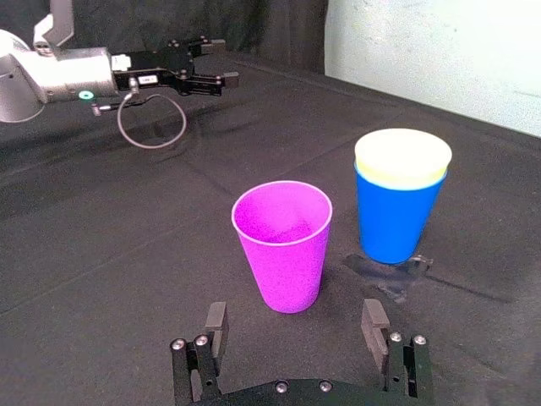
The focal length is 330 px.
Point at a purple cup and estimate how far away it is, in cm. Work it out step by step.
Location: (281, 219)
Edge pixels: (267, 305), (286, 181)
Apparent size = √((286 - 267)² + (305 - 181)²) = 125 px
True size ≈ 9.2 cm
Distance = focal length × true size / apparent size = 330 × 9.2 / 125 = 24.3 cm
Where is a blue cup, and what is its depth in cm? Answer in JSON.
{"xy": [393, 216], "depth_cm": 23.3}
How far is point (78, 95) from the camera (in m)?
0.388
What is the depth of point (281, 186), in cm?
23.6
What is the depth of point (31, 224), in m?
0.358
